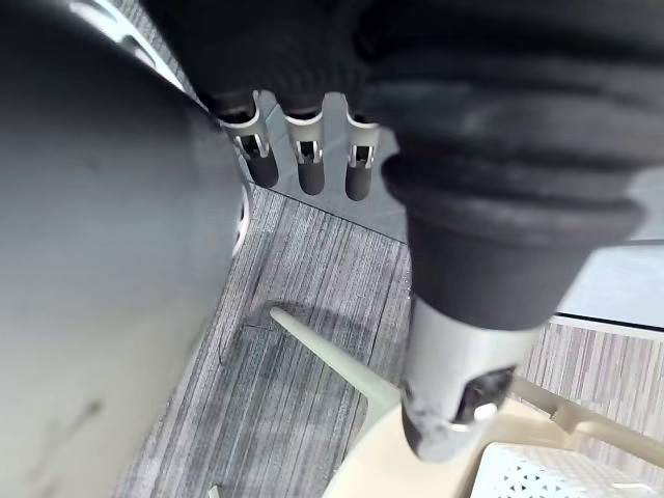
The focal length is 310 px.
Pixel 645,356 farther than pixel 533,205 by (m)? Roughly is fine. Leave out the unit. 1.26
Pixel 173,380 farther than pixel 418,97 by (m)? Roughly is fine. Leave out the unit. 0.03
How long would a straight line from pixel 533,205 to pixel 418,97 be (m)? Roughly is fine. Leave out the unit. 0.02
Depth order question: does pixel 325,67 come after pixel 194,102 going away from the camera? No
